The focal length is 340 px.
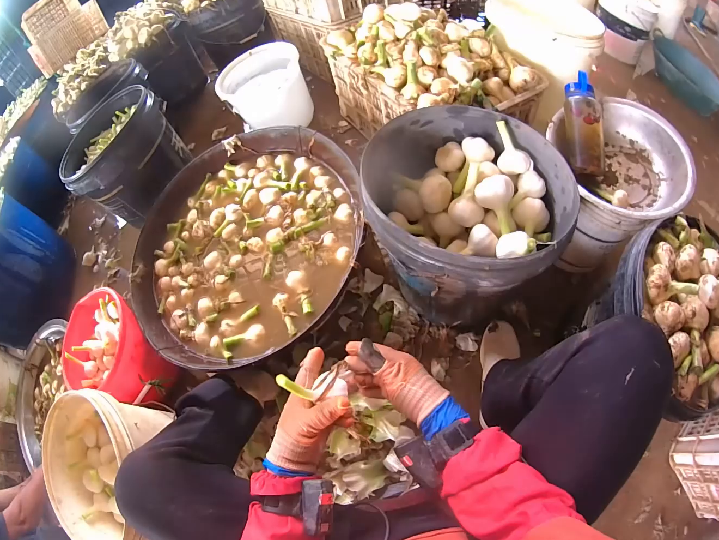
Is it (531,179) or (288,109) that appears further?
(288,109)

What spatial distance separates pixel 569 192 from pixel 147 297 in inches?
36.11

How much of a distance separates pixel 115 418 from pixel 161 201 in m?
0.61

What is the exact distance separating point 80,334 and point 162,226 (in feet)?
1.26

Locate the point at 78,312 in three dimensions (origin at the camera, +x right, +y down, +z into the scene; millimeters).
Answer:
(-725, 102, 646)

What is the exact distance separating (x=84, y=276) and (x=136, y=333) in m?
0.77

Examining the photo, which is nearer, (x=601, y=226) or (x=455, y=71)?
(x=601, y=226)

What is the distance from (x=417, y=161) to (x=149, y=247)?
0.71 meters

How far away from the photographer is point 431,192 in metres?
0.53

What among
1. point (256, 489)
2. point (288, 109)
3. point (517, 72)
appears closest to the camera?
point (256, 489)

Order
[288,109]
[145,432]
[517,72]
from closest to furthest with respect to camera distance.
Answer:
[145,432]
[517,72]
[288,109]

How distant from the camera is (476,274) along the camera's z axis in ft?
1.35

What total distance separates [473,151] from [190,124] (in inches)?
50.22

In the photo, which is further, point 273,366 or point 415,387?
point 273,366

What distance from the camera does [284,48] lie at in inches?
34.03

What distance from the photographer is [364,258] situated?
0.77 metres

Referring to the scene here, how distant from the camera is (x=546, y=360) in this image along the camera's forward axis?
35.2 cm

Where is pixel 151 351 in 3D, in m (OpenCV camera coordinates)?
(-0.490, 0.189, 0.671)

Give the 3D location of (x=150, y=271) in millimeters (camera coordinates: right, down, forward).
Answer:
(-547, 0, 765)

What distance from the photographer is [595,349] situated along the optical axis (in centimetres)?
26.6

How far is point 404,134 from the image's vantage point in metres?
0.54

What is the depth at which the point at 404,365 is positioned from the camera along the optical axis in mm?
409

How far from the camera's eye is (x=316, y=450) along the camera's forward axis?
369 millimetres
